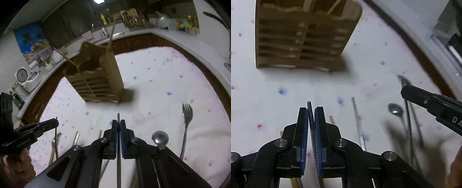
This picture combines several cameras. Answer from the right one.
Please report the distance between the lens and the wooden utensil holder seen at (304,38). Give it in millimetres. Number only.
216

Which lies at a shorter distance from the camera: the spot at (442,116) or the spot at (325,93)?
spot at (442,116)

Which one is closer to the lens, the spot at (234,101) or the spot at (243,18), in this image?
spot at (234,101)

How much distance separates the camera from the spot at (282,101)? Give it in millimetres. Number only.
223

how far the wooden utensil holder seen at (304,38) from the spot at (442,116)
Give it in millimetres. Number only.
205

What's the depth to the spot at (283,185)? Give it in millimetres. Number only.
163

What's the depth to the spot at (267,26)? Give it in millimetres. Number only.
178

